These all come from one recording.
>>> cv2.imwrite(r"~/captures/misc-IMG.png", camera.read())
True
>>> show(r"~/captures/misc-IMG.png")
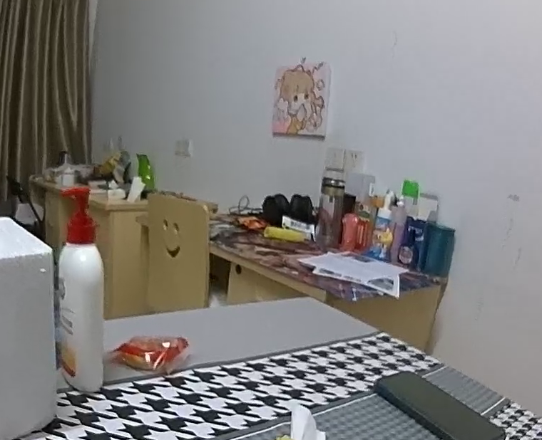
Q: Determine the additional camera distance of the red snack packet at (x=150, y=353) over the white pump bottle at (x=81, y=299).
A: 0.08m
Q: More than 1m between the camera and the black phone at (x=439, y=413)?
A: nope
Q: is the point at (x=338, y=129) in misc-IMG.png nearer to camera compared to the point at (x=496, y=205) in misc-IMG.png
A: nope
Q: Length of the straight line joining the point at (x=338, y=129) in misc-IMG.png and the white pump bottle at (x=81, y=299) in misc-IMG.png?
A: 1.37m
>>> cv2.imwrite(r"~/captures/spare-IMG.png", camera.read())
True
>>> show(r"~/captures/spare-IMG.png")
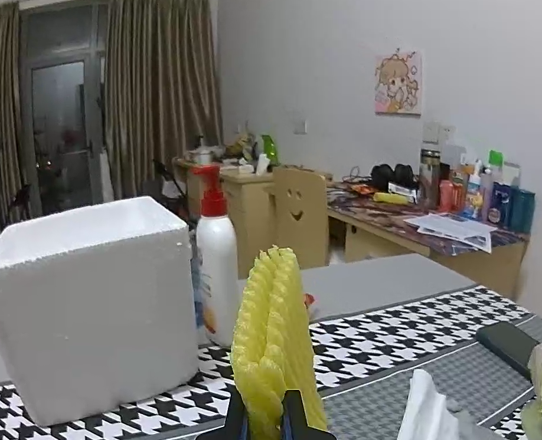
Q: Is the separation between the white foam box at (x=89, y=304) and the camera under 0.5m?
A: yep
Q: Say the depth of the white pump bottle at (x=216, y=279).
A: 0.37m
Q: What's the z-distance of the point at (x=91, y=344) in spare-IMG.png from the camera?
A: 0.26m
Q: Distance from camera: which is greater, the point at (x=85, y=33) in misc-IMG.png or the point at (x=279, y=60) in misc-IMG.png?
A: the point at (x=85, y=33) in misc-IMG.png
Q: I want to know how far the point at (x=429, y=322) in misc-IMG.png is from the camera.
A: 1.25m
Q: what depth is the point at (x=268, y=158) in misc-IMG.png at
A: 1.89m
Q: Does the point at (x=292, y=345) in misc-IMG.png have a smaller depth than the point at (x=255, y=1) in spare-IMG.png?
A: yep
